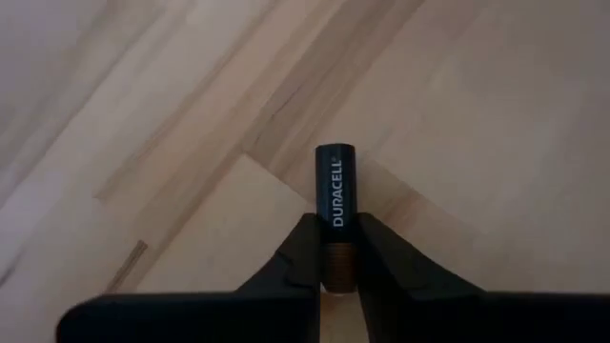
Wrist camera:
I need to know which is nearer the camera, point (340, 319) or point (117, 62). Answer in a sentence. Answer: Point (340, 319) sits closer.
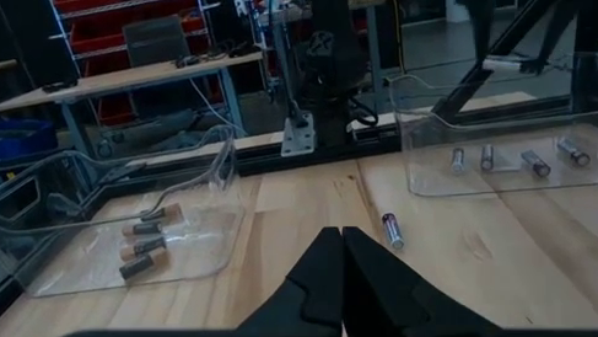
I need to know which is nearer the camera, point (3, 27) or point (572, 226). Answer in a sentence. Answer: Point (572, 226) sits closer.
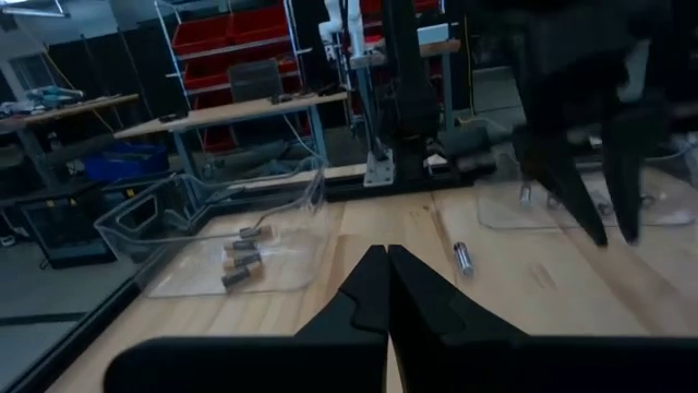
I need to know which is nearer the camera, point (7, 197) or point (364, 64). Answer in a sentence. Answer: Point (364, 64) sits closer.
